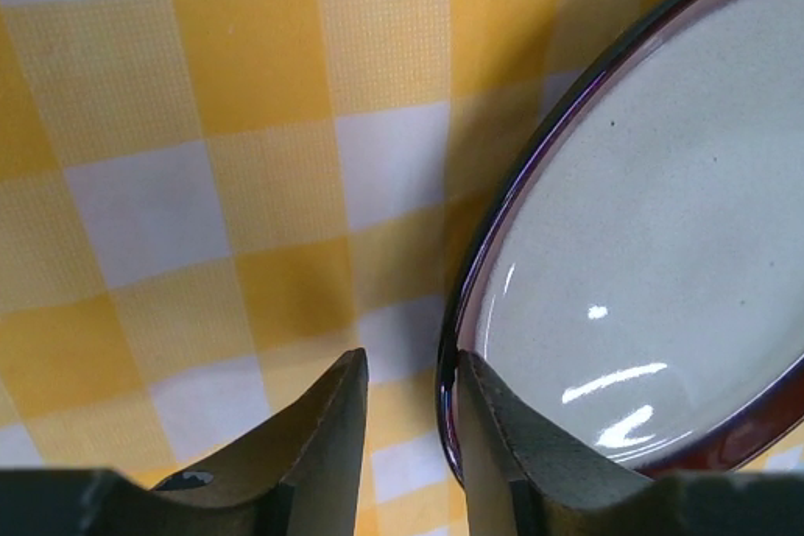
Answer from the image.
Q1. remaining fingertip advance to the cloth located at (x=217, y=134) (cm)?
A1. 1.3cm.

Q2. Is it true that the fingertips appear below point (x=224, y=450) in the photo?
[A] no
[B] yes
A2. [A] no

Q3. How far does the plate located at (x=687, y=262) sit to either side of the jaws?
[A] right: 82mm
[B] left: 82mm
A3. [A] right: 82mm

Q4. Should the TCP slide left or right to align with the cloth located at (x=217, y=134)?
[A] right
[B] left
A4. [B] left

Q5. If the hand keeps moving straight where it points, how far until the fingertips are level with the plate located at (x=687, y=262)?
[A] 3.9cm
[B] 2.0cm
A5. [A] 3.9cm

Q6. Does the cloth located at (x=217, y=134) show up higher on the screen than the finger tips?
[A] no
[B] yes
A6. [B] yes

